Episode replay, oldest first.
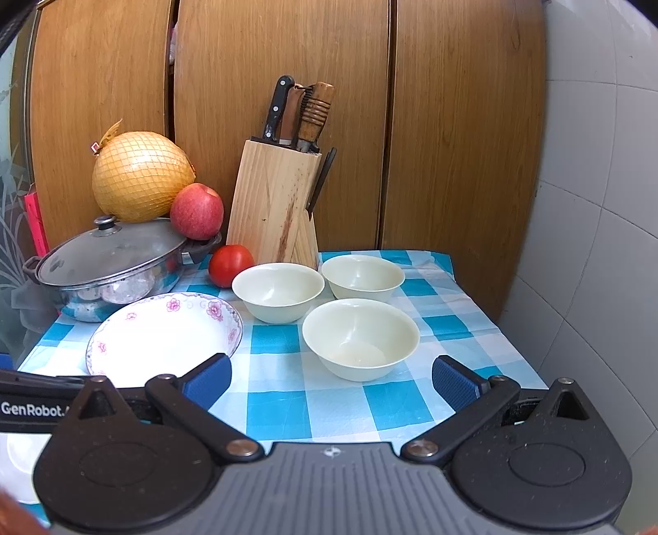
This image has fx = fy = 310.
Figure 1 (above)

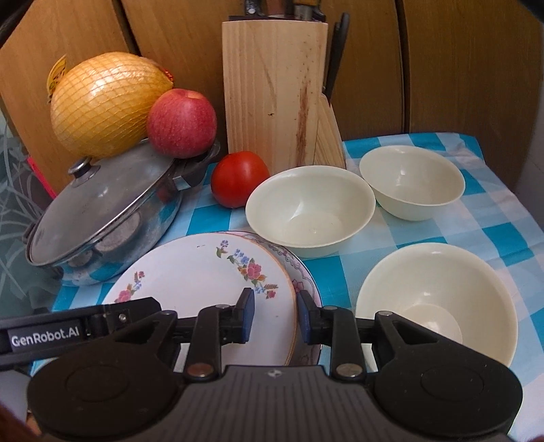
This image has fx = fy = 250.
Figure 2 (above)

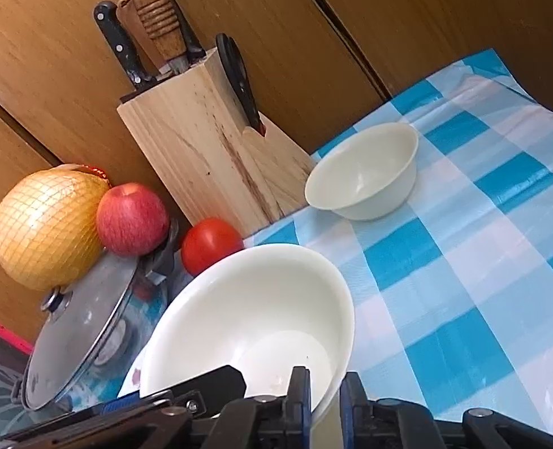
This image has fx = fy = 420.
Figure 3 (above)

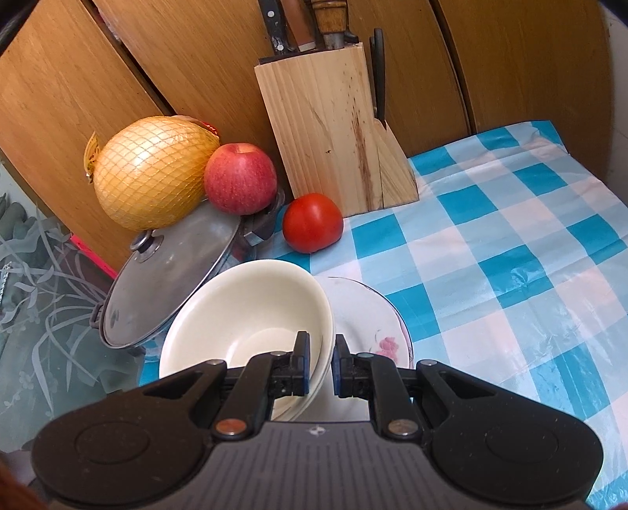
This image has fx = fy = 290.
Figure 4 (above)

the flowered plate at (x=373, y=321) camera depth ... 207 millimeters
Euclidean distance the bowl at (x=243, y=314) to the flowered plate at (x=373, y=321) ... 91 millimeters
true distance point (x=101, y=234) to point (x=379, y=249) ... 542 millimeters
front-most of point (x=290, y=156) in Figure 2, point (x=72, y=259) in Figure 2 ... Point (x=72, y=259) in Figure 2
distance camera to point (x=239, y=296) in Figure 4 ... 183 millimeters
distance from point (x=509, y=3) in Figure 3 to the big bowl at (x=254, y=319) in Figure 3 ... 512 millimeters
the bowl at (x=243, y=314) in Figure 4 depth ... 186 millimeters
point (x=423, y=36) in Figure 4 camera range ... 263 millimeters
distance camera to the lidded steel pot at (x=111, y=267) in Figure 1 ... 303 millimeters
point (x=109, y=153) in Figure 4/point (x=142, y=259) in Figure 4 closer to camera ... Point (x=109, y=153) in Figure 4
